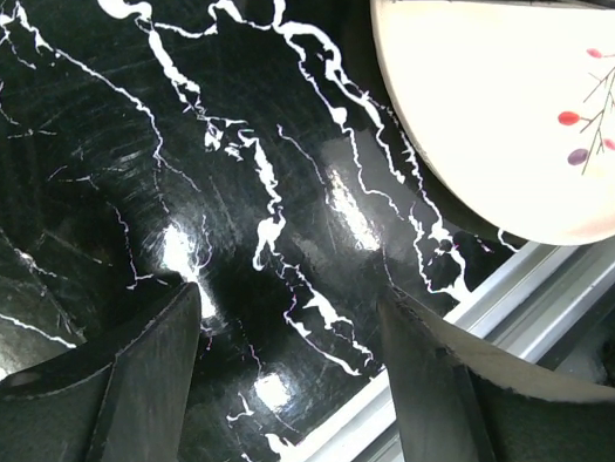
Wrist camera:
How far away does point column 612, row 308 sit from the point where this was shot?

9.4 in

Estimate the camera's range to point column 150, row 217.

6.4 in

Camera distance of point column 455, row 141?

7.9 in

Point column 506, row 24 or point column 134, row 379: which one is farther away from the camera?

point column 506, row 24

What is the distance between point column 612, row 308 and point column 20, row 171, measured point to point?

10.9 in

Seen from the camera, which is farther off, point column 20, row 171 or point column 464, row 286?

point column 464, row 286

